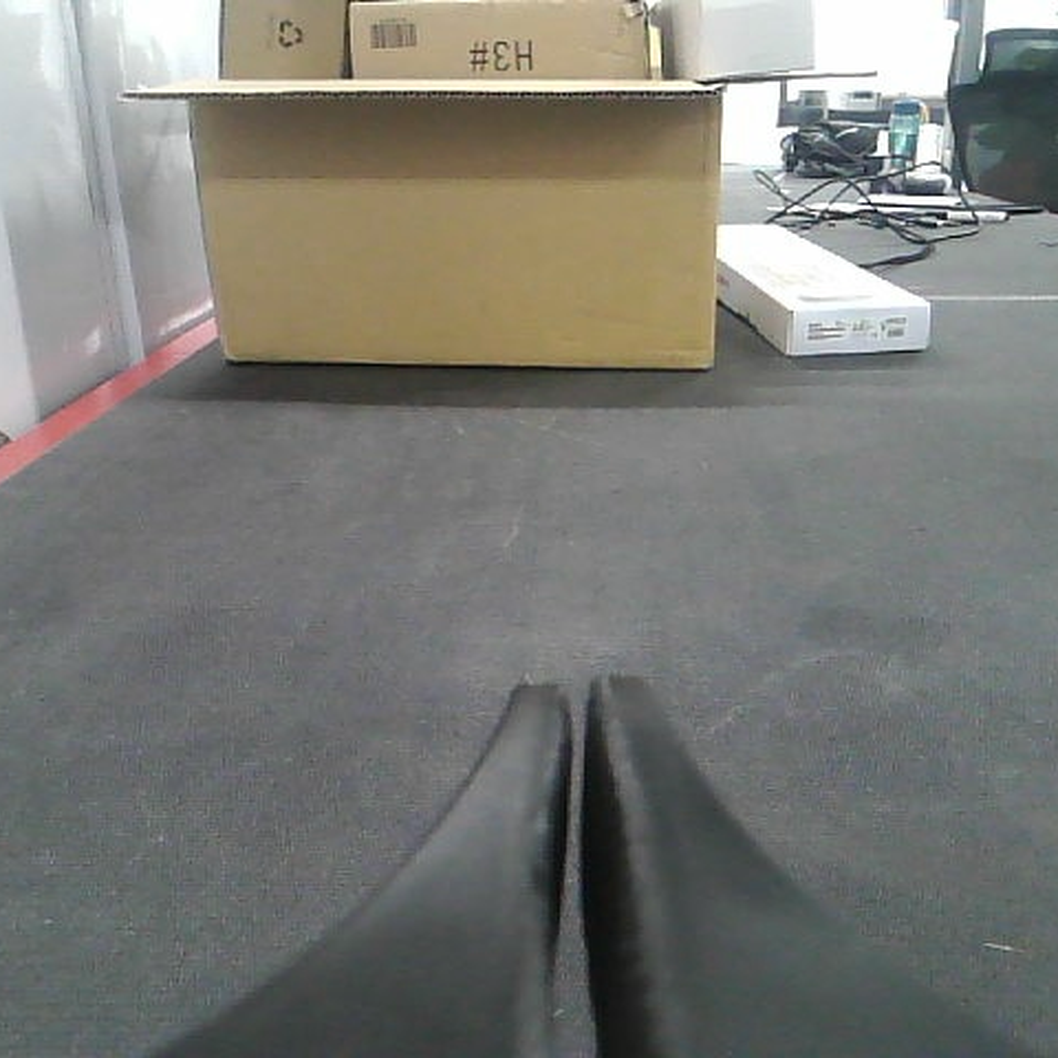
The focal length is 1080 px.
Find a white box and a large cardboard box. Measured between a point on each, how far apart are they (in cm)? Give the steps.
White box: pixel (713, 38), depth: about 81.7 cm
Large cardboard box: pixel (395, 221), depth: about 93.3 cm
Gap across the image: about 28.1 cm
Depth gap = 93.3 - 81.7 = 11.6 cm
Total distance = sqrt(gap across the image^2 + depth gap^2) = sqrt(28.1^2 + 11.6^2) = 30.4 cm
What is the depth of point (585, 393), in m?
0.91
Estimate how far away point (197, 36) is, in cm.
121.6
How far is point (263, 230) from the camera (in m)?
0.94
